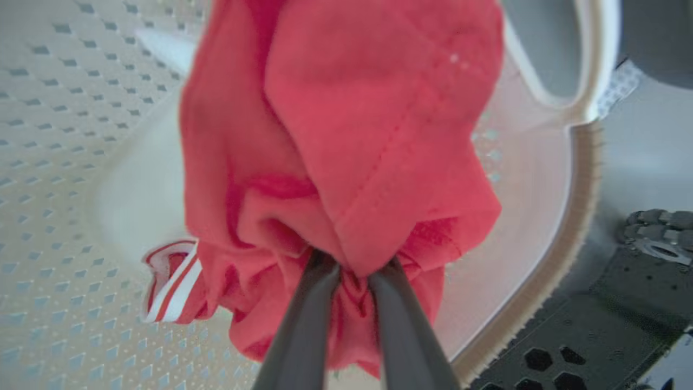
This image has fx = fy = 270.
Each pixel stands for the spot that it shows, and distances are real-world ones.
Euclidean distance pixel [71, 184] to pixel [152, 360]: 12.6 cm
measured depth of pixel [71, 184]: 14.7 cm
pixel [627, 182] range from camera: 32.1 cm
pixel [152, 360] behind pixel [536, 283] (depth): 3.9 cm
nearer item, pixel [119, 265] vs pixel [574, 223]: pixel [574, 223]
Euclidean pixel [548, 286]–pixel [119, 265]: 27.2 cm
